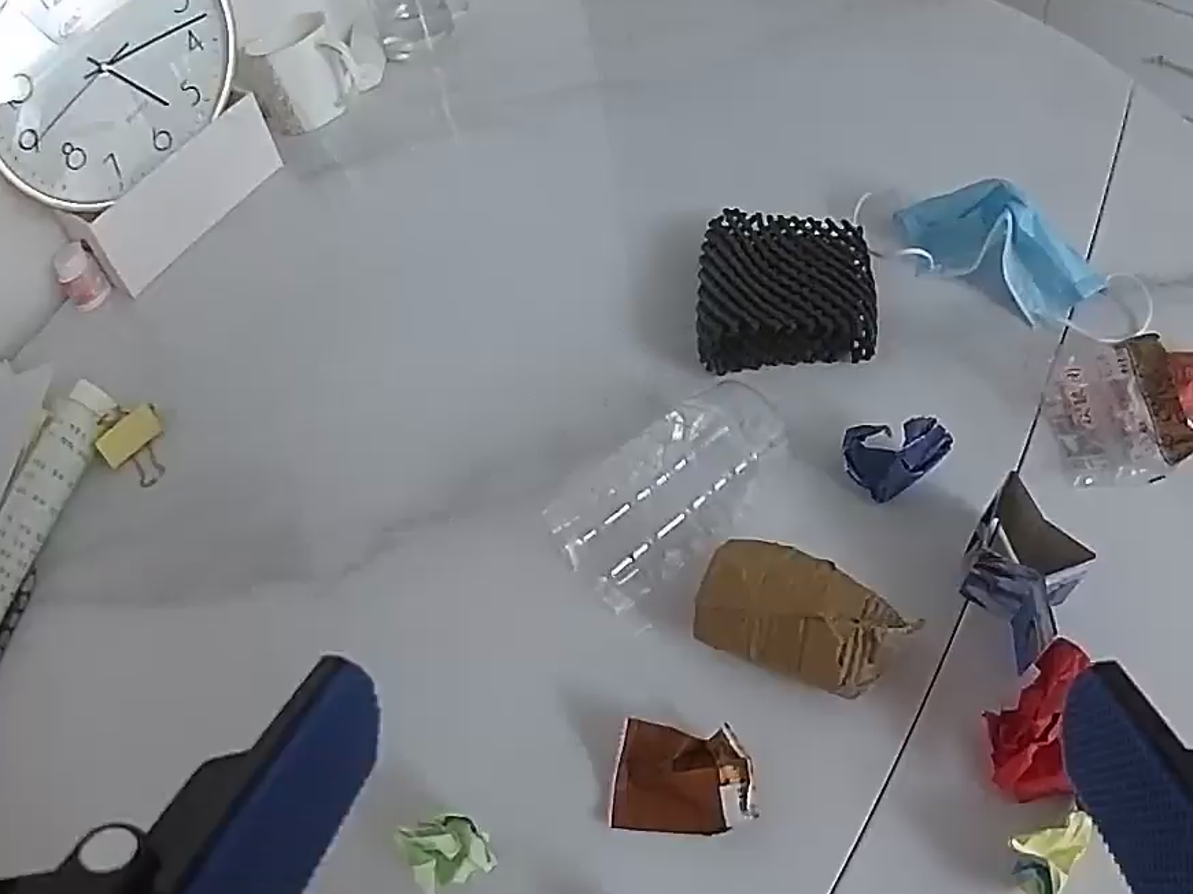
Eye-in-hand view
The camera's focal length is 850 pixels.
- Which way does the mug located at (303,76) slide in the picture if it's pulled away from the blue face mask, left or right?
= left
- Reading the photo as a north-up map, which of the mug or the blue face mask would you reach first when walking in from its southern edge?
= the blue face mask
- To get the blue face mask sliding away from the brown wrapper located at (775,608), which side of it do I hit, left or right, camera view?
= left
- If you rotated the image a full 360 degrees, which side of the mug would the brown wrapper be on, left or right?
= right
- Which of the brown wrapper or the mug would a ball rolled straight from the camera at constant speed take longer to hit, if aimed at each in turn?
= the mug
